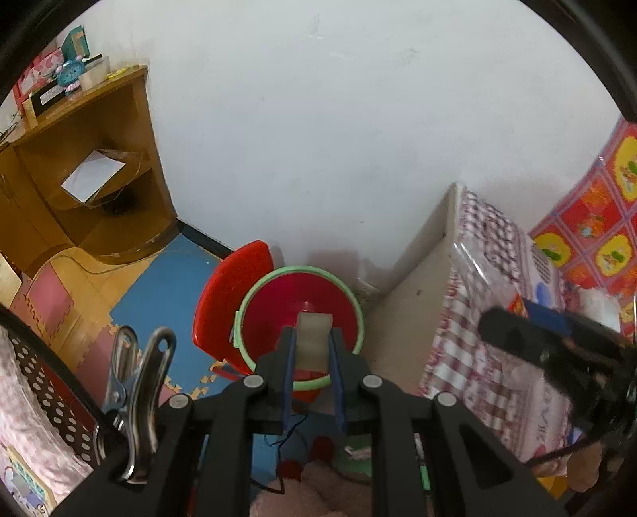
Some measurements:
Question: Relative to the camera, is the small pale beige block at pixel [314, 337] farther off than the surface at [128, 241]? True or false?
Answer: false

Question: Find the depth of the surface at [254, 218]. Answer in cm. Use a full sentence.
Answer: The surface at [254, 218] has a depth from the camera of 70.6cm.

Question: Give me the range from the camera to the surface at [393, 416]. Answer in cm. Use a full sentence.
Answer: The camera sees the surface at [393, 416] at a depth of 6.1cm.

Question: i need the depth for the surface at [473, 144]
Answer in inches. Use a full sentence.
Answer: The range from the camera to the surface at [473, 144] is 10.9in.

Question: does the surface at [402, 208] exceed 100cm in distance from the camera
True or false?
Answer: false

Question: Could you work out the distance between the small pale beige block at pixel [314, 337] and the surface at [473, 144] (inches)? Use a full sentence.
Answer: The surface at [473, 144] lies at a distance from the small pale beige block at pixel [314, 337] of about 15.0in.

